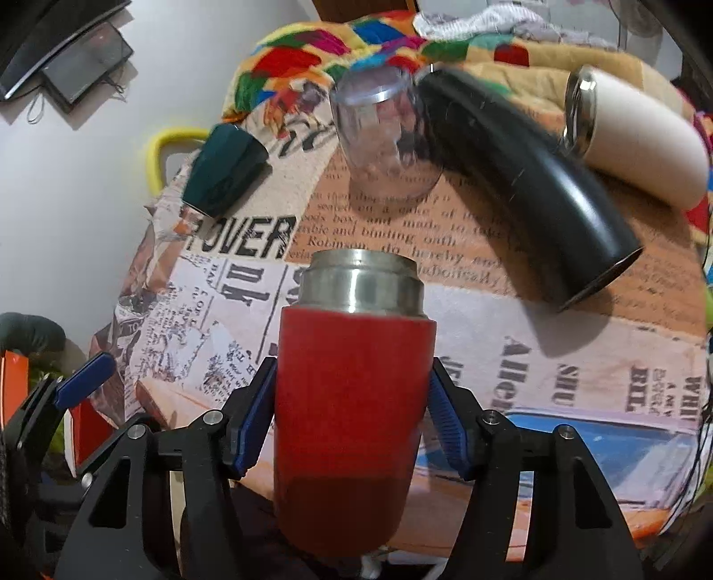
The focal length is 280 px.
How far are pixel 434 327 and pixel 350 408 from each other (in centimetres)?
4.3

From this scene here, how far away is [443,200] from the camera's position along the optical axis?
0.177m

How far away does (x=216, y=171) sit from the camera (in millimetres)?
221

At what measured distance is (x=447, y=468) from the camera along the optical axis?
118mm

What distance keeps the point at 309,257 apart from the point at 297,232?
0.092ft

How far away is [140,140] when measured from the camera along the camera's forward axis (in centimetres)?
82.4

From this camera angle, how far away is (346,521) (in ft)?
0.249

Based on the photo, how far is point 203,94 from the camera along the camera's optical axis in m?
1.045

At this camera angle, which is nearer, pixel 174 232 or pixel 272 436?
pixel 272 436

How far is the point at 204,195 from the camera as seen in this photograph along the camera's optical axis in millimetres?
227

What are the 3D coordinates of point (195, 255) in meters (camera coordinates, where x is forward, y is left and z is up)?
(0.257, 0.161, 0.041)

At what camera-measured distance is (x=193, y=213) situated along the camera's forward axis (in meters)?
0.441

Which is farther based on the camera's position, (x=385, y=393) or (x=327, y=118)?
(x=327, y=118)

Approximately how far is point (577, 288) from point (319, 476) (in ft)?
0.422

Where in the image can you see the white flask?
[642, 138]

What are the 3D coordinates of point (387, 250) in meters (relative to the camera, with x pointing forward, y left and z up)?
(0.177, -0.025, 0.029)

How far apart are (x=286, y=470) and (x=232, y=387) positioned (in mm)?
112

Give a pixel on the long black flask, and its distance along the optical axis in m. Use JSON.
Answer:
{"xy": [526, 187], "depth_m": 0.108}

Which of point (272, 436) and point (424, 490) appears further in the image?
point (272, 436)
